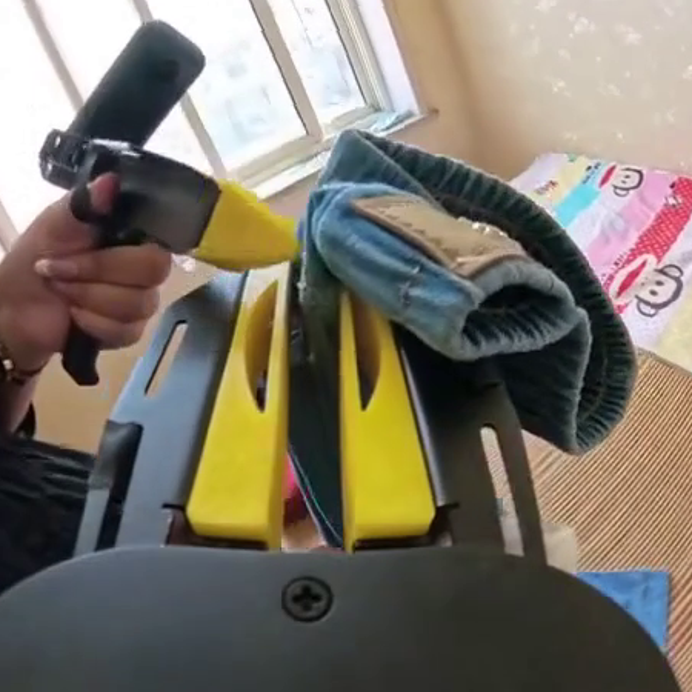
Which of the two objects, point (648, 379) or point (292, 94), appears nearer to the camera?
point (648, 379)

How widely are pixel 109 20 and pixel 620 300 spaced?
2.252 m

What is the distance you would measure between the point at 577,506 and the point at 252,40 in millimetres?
2204

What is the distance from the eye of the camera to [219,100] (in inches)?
69.91

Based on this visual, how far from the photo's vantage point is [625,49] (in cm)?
124.7

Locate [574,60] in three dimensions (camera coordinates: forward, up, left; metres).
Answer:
(1.466, 1.172, -1.040)

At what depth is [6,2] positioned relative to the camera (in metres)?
1.049

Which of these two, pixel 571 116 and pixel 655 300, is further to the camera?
pixel 571 116

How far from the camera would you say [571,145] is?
5.841ft

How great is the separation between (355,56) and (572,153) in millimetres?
1215

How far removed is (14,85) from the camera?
4.069 ft

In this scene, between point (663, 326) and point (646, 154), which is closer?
point (663, 326)

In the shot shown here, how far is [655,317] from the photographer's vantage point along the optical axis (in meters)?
1.042

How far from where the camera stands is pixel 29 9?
111.5 centimetres

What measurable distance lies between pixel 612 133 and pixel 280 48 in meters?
1.626

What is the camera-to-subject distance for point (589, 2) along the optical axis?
121.1cm

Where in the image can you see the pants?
[451,285]

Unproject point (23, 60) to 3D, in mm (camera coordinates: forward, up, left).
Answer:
(1212, 1158, 1359)
